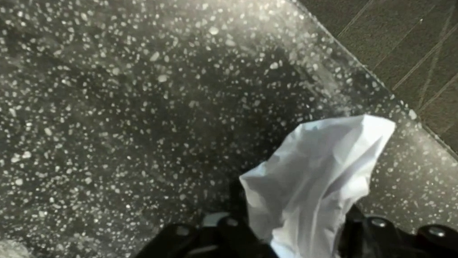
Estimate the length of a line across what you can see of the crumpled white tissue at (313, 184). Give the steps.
Actual span ≈ 4.5 cm
Edge pixels: (265, 161), (353, 203)
Span in pixels = sqrt((353 - 265)^2 + (203 - 161)^2) = 98 px
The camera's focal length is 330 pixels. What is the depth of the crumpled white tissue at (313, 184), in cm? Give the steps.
Distance = focal length * actual span / span in pixels = 330 * 4.5 / 98 = 15.2 cm
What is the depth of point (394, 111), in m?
0.15
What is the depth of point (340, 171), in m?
0.14
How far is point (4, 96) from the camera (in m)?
0.16
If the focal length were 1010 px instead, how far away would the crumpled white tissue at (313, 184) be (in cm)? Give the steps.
Distance = focal length * actual span / span in pixels = 1010 * 4.5 / 98 = 46.4 cm
